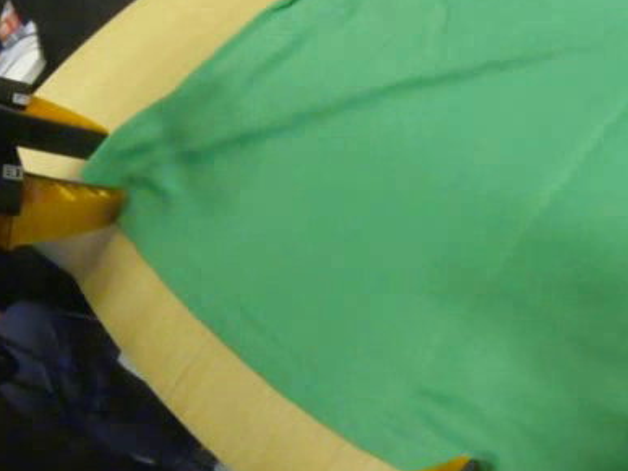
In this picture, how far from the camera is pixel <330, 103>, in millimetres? about 291 millimetres
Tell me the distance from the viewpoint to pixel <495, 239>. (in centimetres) about 19.4 centimetres
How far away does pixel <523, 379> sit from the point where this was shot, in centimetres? about 16.0 centimetres
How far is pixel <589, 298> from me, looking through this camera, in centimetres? about 16.2 centimetres
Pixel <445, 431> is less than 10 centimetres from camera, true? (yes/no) no
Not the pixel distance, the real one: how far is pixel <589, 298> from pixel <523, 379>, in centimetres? about 4.1 centimetres
